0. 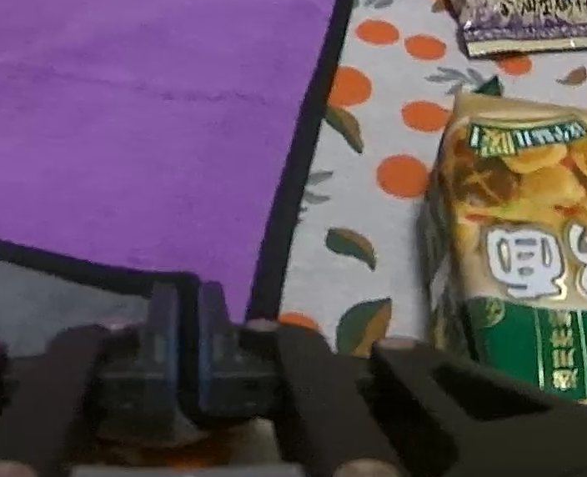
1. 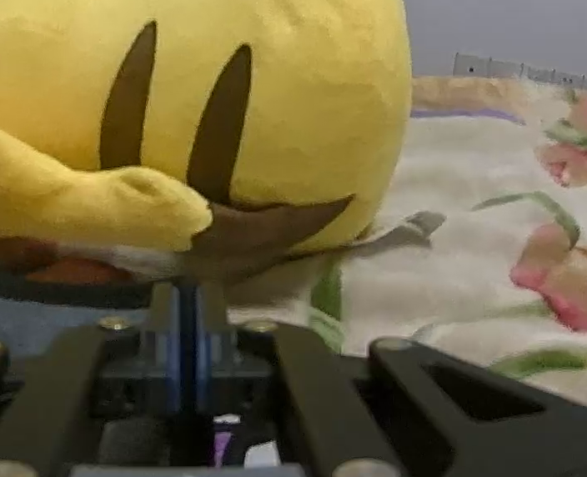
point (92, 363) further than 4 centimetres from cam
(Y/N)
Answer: Y
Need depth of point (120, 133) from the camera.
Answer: approx. 34.7 centimetres
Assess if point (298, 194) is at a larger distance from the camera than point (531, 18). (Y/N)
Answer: N
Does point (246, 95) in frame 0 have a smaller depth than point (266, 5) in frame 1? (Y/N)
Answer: Y
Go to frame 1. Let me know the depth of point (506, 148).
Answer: approx. 58.4 centimetres
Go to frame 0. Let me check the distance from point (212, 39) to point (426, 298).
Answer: approx. 15.4 centimetres
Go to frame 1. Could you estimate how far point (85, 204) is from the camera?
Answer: approx. 30.9 centimetres
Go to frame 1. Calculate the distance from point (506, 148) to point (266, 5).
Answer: approx. 35.2 centimetres
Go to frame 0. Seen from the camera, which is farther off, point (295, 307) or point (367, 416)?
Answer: point (295, 307)
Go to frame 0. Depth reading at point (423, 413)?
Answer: approx. 7.5 centimetres
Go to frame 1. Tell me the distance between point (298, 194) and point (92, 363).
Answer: approx. 27.2 centimetres
